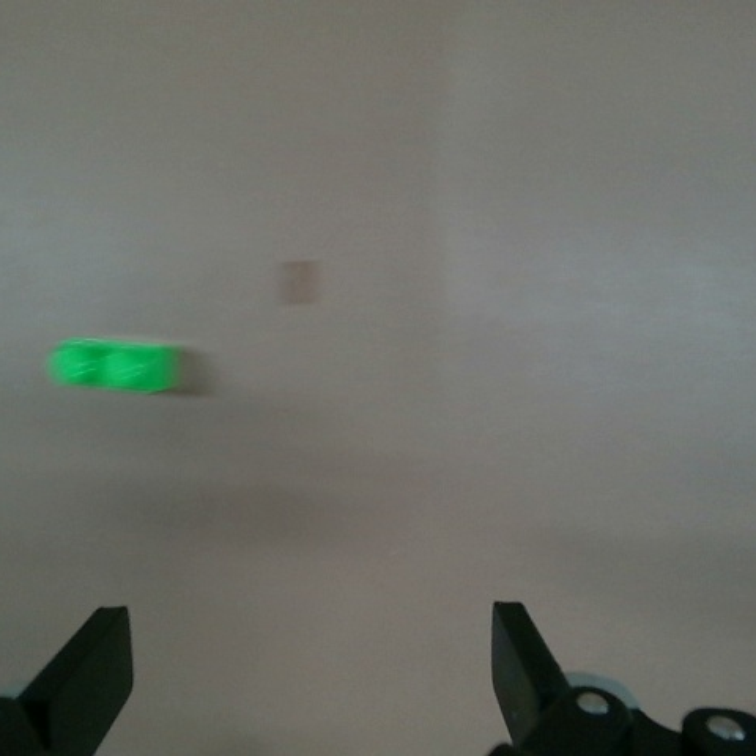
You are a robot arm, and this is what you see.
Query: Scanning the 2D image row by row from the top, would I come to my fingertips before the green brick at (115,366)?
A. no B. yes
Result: A.
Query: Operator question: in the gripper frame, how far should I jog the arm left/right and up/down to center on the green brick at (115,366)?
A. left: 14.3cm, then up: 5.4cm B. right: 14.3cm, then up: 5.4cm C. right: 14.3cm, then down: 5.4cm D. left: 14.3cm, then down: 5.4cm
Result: A.
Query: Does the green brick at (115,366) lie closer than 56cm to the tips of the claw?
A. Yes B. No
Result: A.
